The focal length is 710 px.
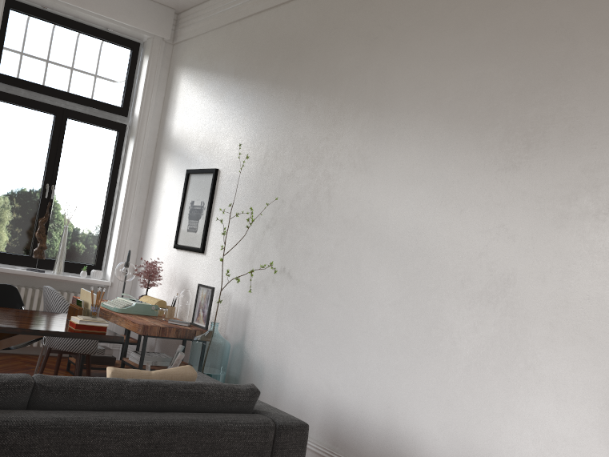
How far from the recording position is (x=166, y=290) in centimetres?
724

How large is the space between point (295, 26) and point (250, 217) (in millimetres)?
1688

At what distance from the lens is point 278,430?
3423mm

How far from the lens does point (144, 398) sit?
3193 mm

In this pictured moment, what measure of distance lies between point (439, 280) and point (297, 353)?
1481 millimetres

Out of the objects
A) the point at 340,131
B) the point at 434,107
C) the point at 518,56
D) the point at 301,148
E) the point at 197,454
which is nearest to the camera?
the point at 197,454

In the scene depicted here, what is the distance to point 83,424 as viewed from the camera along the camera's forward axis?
289 centimetres

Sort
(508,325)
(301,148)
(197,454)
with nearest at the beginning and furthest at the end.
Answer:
(197,454), (508,325), (301,148)

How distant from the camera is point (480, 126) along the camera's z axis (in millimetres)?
4176

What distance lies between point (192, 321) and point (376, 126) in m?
2.51

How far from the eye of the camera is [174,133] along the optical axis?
7741 millimetres

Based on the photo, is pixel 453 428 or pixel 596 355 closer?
pixel 596 355

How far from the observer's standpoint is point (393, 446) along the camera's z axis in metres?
4.29

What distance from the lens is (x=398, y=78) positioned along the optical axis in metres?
4.85

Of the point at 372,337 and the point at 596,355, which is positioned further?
the point at 372,337

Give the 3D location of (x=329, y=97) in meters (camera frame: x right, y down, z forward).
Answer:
(0.19, -1.00, 5.48)

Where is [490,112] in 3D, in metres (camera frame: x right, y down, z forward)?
(1.08, -0.67, 4.13)

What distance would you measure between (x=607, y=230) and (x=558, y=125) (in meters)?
0.66

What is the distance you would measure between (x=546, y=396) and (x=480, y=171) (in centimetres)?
134

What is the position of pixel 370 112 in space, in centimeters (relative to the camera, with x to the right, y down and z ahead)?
(47, -82, 503)

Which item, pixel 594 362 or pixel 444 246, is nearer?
pixel 594 362

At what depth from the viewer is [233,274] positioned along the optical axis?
621 cm

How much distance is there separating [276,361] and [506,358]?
85.9 inches
